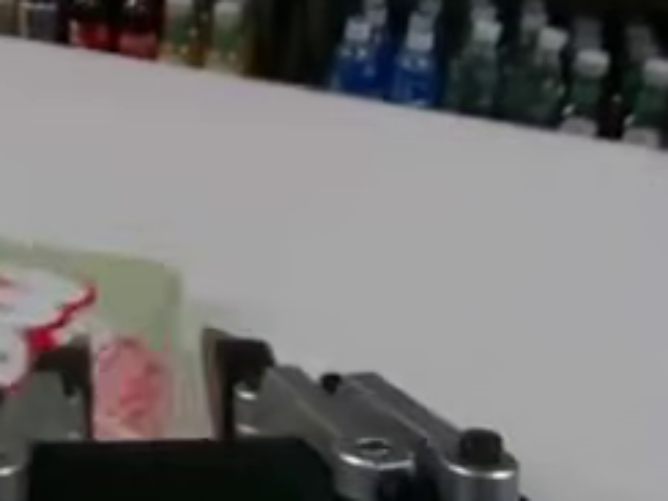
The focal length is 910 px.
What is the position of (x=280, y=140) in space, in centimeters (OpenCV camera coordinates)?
(-2.9, -5.8, 48.3)

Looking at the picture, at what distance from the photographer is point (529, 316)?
15.55 inches

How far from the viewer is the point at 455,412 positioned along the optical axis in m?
0.343

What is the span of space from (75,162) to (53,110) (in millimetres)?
56

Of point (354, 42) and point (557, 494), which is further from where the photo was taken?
point (354, 42)

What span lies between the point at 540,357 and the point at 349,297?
7.5 centimetres

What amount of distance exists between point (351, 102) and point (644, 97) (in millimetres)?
817

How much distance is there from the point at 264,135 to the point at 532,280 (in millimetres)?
154

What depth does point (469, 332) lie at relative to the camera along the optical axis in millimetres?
380

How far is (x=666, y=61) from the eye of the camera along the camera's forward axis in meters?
1.262

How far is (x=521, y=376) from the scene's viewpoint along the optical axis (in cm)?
36.4

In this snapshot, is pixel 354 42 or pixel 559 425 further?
pixel 354 42

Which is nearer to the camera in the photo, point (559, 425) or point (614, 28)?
point (559, 425)

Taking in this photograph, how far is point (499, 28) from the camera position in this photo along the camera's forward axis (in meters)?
1.238

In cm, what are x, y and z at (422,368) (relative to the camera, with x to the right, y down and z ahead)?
(3.0, 4.3, 35.9)

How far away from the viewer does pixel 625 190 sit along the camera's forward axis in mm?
492

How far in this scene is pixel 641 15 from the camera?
1.396 m

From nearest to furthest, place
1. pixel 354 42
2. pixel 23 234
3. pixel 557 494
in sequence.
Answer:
pixel 557 494
pixel 23 234
pixel 354 42

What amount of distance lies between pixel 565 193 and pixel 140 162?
0.210 metres

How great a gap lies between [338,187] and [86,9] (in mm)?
925

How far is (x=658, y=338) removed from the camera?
0.398 metres

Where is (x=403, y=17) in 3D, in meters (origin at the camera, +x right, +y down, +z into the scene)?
(0.096, -0.337, 1.340)

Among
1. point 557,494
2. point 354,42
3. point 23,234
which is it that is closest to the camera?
point 557,494
